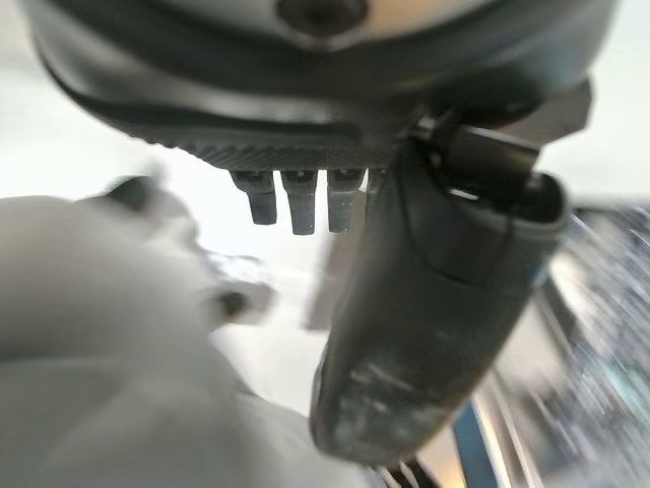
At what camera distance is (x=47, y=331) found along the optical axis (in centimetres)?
9.0

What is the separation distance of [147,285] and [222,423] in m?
0.06

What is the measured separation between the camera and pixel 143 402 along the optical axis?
8.8 centimetres

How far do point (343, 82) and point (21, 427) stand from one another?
103 millimetres

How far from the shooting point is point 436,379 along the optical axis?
0.06 m

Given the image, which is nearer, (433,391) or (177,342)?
(433,391)

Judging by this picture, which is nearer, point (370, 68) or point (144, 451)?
point (370, 68)

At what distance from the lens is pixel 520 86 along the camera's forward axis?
0.05 metres

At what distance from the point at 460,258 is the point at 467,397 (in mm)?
35

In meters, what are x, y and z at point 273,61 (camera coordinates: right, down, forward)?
(-0.009, -0.028, 0.045)

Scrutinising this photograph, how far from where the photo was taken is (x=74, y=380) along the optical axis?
0.09 m

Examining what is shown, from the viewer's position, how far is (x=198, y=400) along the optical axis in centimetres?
9.7

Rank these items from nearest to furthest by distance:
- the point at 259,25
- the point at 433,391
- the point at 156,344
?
the point at 259,25 → the point at 433,391 → the point at 156,344

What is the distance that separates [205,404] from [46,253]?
7.4cm

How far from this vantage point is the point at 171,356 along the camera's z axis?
4.05 inches

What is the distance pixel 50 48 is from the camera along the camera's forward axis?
0.04 m

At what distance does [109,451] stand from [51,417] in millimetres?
17

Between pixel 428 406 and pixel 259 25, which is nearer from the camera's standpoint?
pixel 259 25

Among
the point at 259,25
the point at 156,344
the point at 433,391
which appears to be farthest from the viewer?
the point at 156,344

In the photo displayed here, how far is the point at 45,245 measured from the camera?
105 millimetres

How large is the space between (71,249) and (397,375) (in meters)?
0.12

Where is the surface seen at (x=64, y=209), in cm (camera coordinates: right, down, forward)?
(-10.4, -1.8, 11.7)

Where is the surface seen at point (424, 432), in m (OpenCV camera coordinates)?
(0.020, 0.041, 0.072)
